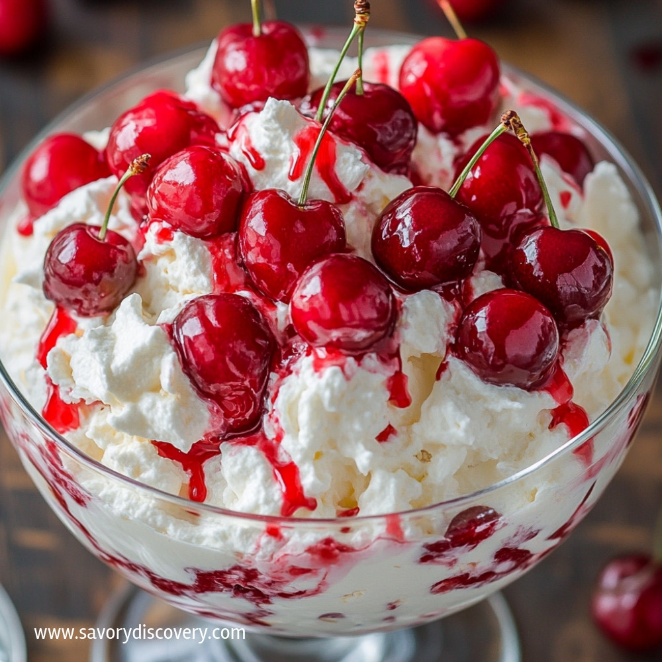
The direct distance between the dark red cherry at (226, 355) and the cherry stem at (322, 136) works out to 2.0 inches.
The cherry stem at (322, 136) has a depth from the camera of 12.2 inches.
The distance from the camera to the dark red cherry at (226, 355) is 11.8 inches.
